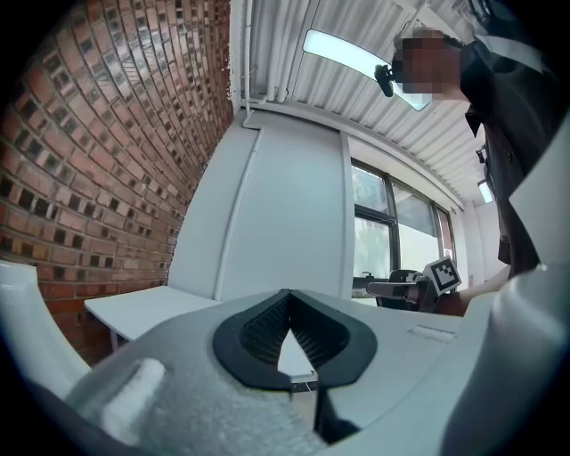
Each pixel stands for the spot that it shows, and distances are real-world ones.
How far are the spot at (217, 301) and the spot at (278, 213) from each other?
76 centimetres
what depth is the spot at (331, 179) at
125 centimetres
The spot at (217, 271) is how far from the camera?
83 centimetres
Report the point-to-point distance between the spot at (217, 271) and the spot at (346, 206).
117 centimetres
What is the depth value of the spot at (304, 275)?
93 centimetres
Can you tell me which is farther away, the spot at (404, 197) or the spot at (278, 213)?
the spot at (404, 197)
